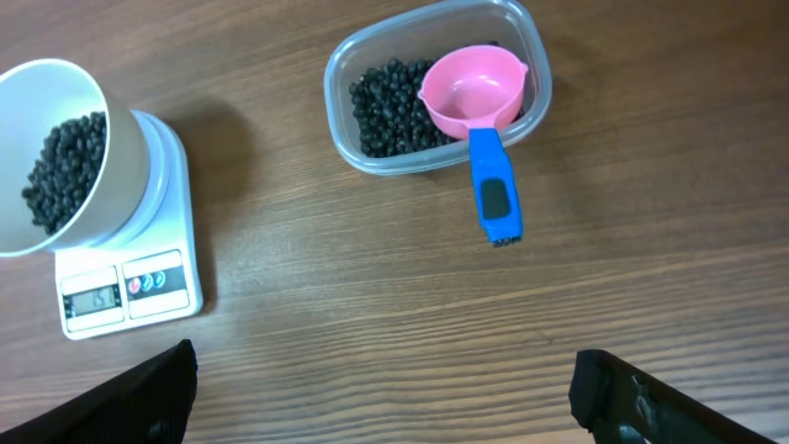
1. The bowl located at (51,91) gets reached by a sideways scan starting at the image centre if the scan goes which way, right or left?
(A) right (B) left
B
2. If you counted objects on each side of the photo's vertical midline, which side's count, right or left, would leave out the scale located at (127,283)?
(A) right (B) left
A
